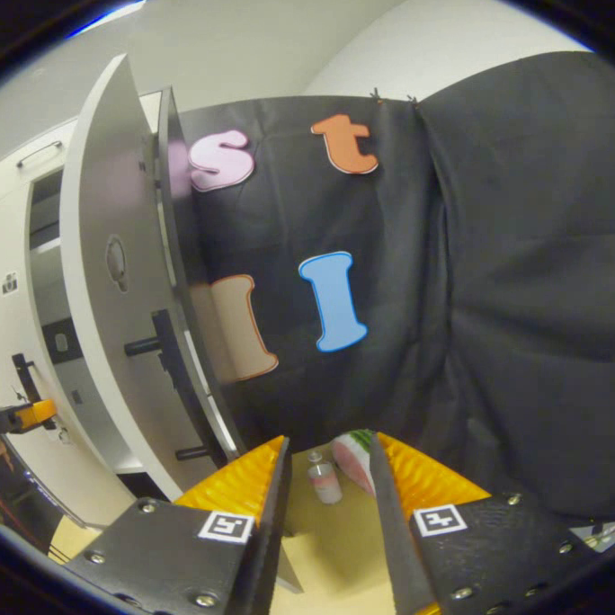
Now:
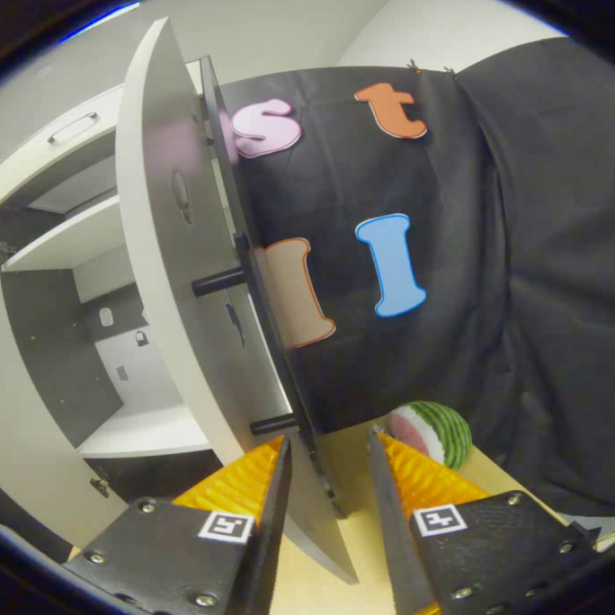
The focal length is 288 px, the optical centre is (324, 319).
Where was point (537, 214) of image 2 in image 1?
[480, 249]
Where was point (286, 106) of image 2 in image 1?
[243, 138]
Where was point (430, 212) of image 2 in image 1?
[374, 248]
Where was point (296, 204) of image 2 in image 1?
[243, 240]
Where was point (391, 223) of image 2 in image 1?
[334, 261]
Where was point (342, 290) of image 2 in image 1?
[284, 326]
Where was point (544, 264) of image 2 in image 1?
[485, 298]
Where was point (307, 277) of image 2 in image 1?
[251, 313]
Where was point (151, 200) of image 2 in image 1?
[87, 288]
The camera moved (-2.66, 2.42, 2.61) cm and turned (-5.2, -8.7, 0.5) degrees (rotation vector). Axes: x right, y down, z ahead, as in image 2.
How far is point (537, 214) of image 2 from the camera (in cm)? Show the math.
Match in image 1: (480, 249)
Lens distortion: too large to triangulate
Estimated depth ≈ 42.9 cm
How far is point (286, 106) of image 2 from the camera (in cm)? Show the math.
Match in image 1: (243, 138)
Lens distortion: too large to triangulate
Estimated depth ≈ 47.4 cm
